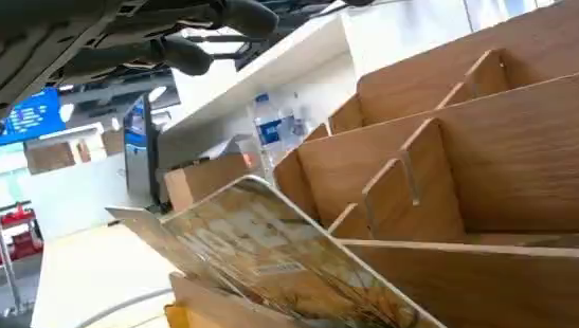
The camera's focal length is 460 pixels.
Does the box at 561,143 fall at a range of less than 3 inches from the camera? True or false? False.
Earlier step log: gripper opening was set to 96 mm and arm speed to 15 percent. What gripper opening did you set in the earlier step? The gripper opening was set to 96 mm.
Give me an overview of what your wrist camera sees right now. You are looking at a tilted view of a desk area, with a wooden organizer divided into compartments on the right and a glossy printed magazine or booklet in front of it. Behind them are a plastic bottle, a brown box and a dark monitor by a white shelf. Dark gripper fingers reach in at the top left, and a bright room stretches into the background.
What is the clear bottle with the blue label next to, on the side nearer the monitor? a cardboard-brown box
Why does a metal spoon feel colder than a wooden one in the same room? Metal conducts heat away from your skin faster than wood does, so it feels colder even at the same temperature.
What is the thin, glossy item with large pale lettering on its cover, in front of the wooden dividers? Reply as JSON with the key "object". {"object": "magazine or booklet"}
